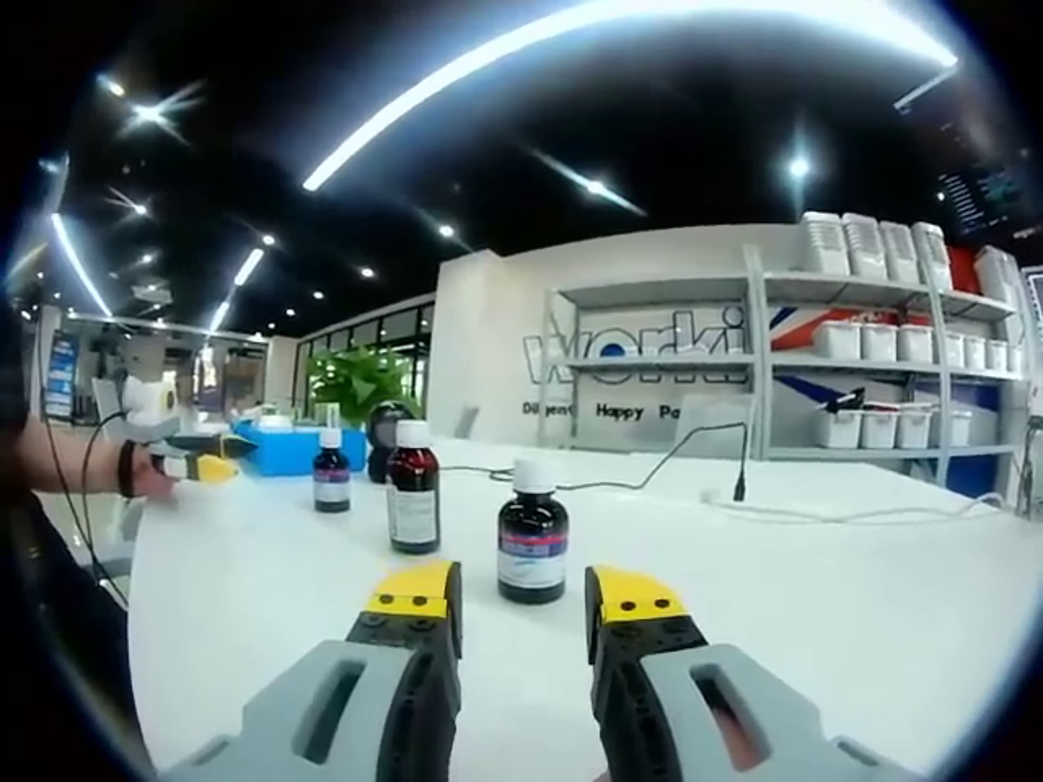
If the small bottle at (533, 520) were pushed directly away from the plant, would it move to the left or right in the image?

right

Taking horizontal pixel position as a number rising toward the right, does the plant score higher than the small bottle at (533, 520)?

no

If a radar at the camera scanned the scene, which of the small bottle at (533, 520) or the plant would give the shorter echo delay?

the small bottle

